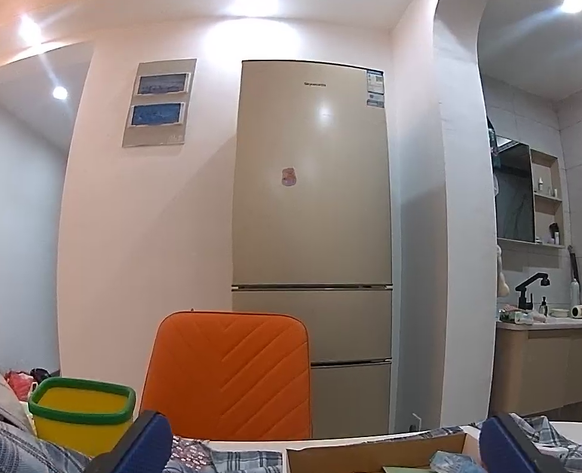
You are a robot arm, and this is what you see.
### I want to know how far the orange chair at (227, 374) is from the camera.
68 centimeters

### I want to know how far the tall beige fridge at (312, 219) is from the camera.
117 centimeters

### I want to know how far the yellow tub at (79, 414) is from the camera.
33 centimeters

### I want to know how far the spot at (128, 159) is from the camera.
165 centimeters

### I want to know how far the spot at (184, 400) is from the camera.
68 centimeters

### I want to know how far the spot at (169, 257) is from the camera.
161 centimeters

